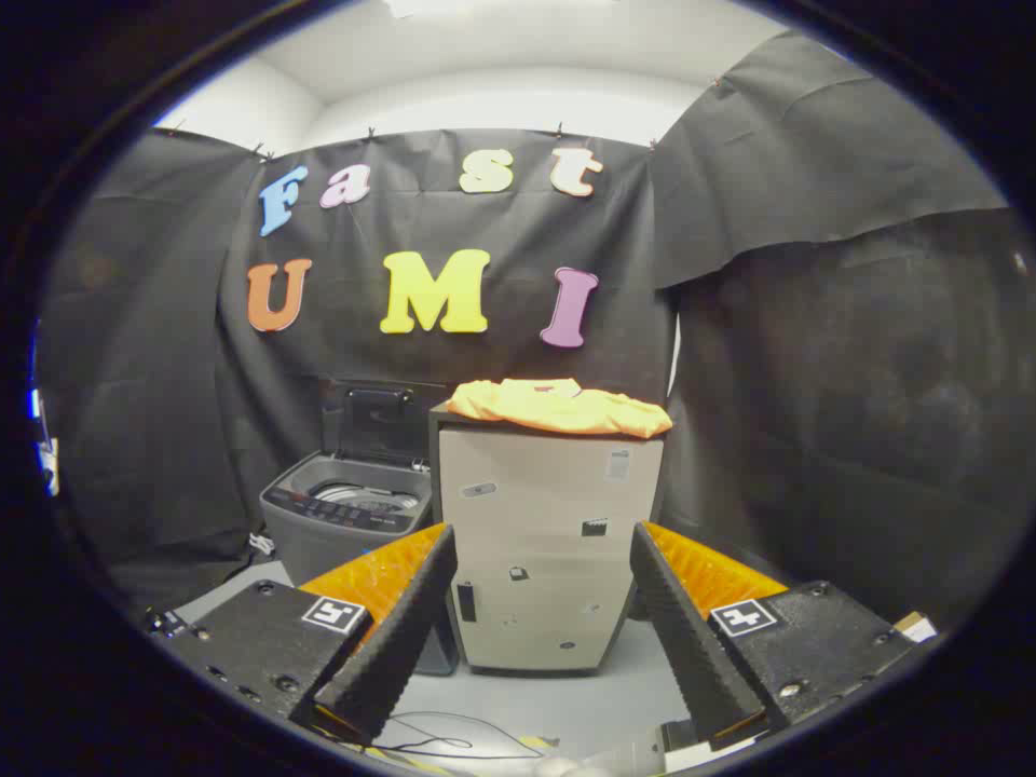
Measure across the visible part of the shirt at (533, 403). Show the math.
True span ≈ 35.5 cm
Endpoints: (450, 397), (667, 414)
Apparent span = √((667 − 450)² + (414 − 397)²) = 218 px
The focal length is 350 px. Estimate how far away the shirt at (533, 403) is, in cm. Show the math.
Distance = focal length × true span / apparent span = 350 × 35.5 / 218 = 57.0 cm
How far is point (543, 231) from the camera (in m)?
1.047
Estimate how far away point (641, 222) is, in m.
1.062
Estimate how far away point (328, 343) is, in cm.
101.0
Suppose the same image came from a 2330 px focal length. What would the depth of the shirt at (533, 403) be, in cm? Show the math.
Distance = focal length × true span / apparent span = 2330 × 35.5 / 218 = 379.4 cm
